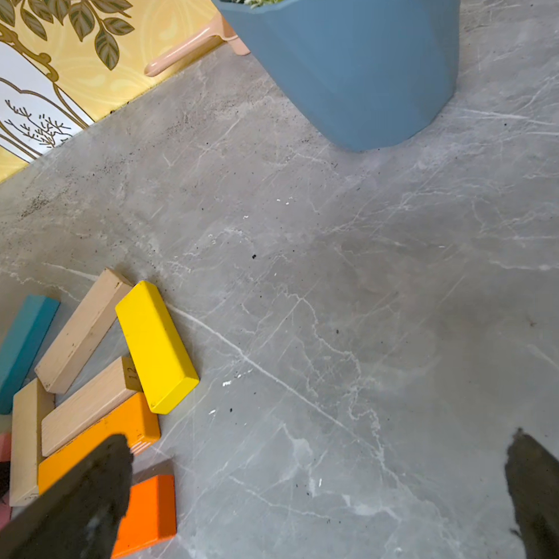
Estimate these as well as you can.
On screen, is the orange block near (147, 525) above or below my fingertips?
below

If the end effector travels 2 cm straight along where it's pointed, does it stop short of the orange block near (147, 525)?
yes

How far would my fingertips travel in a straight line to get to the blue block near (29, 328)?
33.7 cm

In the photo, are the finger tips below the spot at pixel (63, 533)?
no

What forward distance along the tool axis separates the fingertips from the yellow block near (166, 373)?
12.4 cm

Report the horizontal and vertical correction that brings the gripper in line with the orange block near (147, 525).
9.1 cm to the left, 13.9 cm down

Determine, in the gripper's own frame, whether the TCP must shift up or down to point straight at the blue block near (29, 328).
down

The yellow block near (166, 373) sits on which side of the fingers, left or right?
left

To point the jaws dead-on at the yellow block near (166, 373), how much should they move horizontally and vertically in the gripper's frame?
9.4 cm to the left, 9.8 cm down

